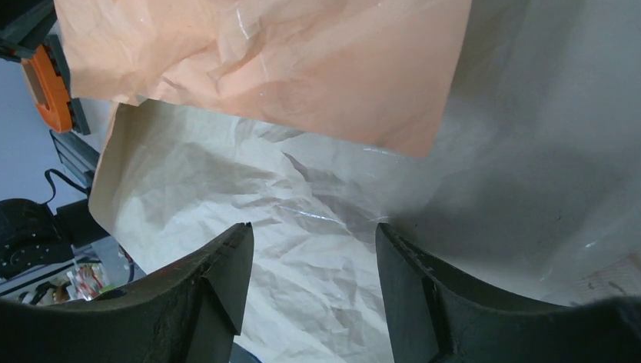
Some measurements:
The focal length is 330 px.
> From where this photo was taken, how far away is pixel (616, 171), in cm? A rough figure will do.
~9 centimetres
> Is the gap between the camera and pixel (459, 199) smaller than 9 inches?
Yep
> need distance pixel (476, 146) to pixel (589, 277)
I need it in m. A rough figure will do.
~0.05 metres
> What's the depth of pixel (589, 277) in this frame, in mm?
~104 millimetres
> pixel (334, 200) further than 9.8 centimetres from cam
Yep
